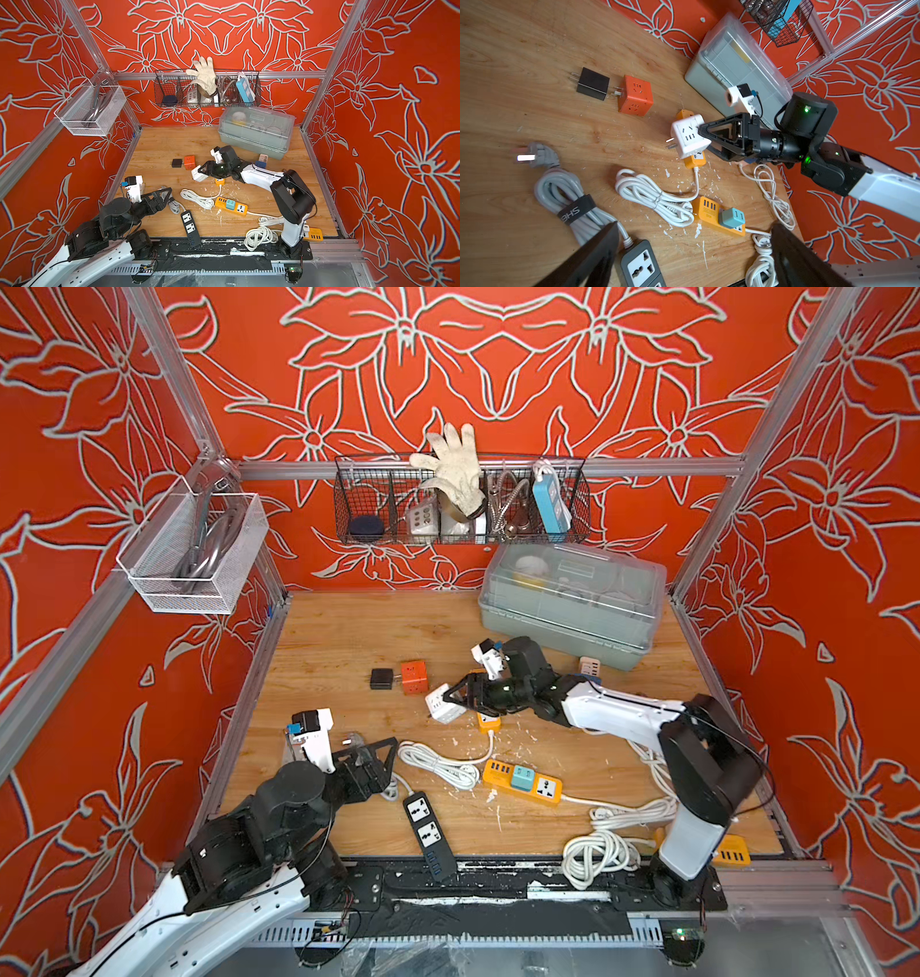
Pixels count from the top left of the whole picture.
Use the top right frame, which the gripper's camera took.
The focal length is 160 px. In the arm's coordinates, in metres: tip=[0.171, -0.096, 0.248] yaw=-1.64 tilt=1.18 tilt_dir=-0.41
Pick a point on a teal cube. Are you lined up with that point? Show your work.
Teal cube: at (731, 217)
Going straight down, the gripper lands at: (596, 244)
Offset right in the picture ≈ 0.238 m
Offset up in the picture ≈ 0.051 m
Picture right, in the arm's axes = (cos(yaw), sin(yaw)) = (cos(-1.64), sin(-1.64)) = (-0.069, -0.998)
Picture up, in the arm's axes = (-sin(yaw), cos(yaw)) = (0.998, -0.069)
Move = offset right × picture right + offset up × picture up = 0.238 × (-0.069, -0.998) + 0.051 × (0.998, -0.069) = (0.034, -0.241) m
New position = tip + move = (0.171, -0.096) + (0.034, -0.241) = (0.205, -0.337) m
Distance to move = √(0.034² + (-0.241)²) = 0.243 m
Lined up (within 0.02 m)? 0.243 ≥ 0.02, so no
